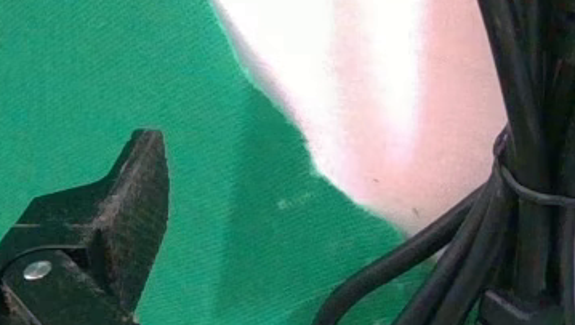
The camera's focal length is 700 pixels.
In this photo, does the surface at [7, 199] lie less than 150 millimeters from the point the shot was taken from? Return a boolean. False
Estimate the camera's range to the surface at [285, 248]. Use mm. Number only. 221
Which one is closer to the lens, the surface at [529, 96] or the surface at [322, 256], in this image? surface at [529, 96]
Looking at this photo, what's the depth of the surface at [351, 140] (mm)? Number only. 194
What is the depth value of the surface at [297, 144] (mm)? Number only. 202
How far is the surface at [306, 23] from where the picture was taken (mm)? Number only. 184
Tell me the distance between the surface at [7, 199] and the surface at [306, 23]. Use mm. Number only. 141
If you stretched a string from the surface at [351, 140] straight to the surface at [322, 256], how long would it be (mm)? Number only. 42
